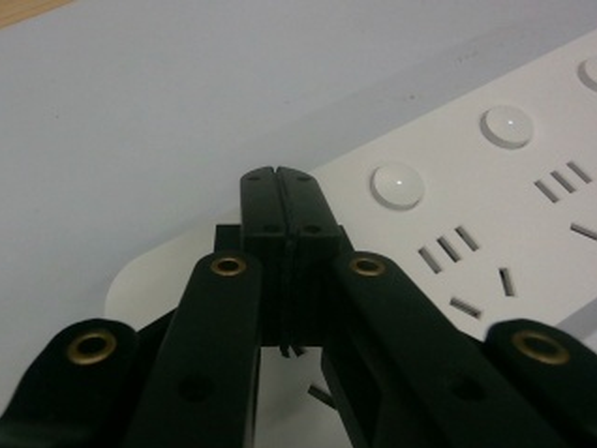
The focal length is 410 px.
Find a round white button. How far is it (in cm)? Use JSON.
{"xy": [507, 126], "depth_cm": 12.4}
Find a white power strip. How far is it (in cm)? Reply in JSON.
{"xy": [492, 194], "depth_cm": 11.7}
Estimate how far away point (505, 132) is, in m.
0.123
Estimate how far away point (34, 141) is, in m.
0.169
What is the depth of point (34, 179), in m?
0.160
